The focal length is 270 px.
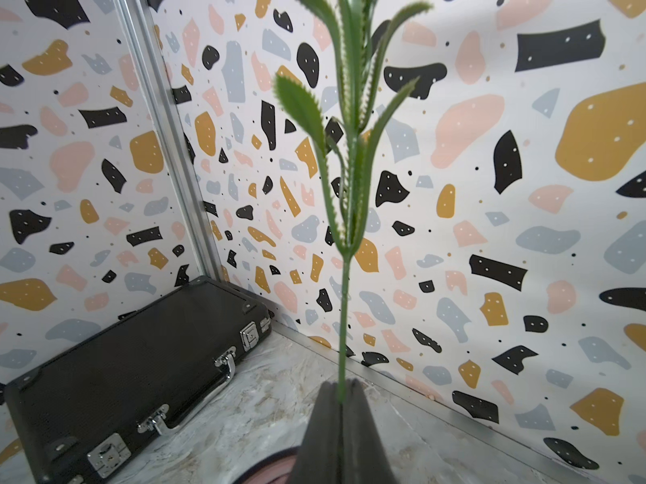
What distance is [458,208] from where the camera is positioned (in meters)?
0.274

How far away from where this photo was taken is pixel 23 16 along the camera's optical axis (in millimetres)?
365

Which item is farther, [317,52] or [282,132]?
[282,132]

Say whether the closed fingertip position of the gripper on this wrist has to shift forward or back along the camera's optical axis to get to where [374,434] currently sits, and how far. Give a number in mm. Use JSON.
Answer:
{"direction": "back", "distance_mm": 27}

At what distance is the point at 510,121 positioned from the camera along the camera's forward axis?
22.2 centimetres

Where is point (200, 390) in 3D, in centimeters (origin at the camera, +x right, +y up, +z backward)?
(-17.2, -19.6, -40.0)

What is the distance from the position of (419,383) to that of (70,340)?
21.44 inches

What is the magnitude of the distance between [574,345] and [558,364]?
0.089 feet

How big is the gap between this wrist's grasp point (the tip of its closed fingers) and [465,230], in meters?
0.239

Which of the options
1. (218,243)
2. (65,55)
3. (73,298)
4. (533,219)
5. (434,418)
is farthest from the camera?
(218,243)

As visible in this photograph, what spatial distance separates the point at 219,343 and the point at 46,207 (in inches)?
11.80

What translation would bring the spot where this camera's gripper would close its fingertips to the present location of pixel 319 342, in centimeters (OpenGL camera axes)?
(-1.2, -12.1, -40.8)

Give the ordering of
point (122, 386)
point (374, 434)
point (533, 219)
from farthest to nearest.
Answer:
point (122, 386)
point (533, 219)
point (374, 434)

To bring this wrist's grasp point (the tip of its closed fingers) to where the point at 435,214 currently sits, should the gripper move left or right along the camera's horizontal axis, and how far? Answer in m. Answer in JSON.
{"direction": "right", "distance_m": 0.116}

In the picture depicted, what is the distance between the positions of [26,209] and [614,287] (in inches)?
26.81

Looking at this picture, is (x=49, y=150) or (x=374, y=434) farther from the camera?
(x=49, y=150)

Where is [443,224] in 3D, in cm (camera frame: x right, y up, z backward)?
(13.2, 1.9, -28.8)

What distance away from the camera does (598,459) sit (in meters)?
0.277

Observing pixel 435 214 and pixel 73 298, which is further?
pixel 73 298

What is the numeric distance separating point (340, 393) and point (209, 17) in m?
0.455

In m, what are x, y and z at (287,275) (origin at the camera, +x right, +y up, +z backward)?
(-0.061, -0.055, -0.488)

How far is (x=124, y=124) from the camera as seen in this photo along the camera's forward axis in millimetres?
459

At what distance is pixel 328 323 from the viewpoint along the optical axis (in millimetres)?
469

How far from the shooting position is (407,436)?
32.9 cm

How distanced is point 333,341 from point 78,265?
417 mm

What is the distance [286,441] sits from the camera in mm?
345

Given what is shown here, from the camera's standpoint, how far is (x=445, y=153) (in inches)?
10.30
